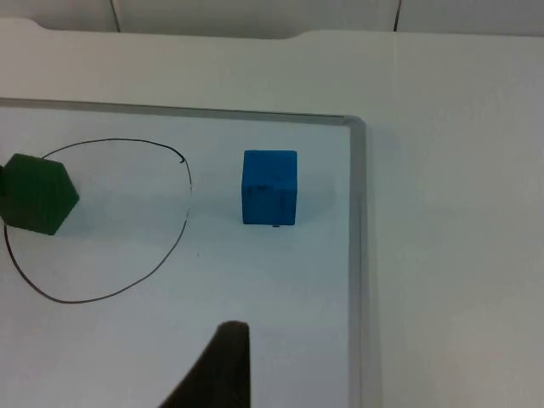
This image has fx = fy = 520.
The range from the camera to pixel (x=224, y=225) is 49.3cm.
The actual distance between the blue cube seen at (x=269, y=188) and the green cube seen at (x=36, y=194) is close to 20.1cm.
The distance from the camera to the blue cube seen at (x=269, y=188) is 45.3cm.
The nearer to the camera, of pixel (x=165, y=175) and the green cube seen at (x=36, y=194), is the green cube seen at (x=36, y=194).
Looking at pixel (x=121, y=222) and pixel (x=343, y=87), what sits nearer the lens is pixel (x=121, y=222).
Pixel (x=368, y=129) lies at roughly 58.6cm from the camera.
The camera's distance to pixel (x=427, y=325) comes out to 42.4cm.
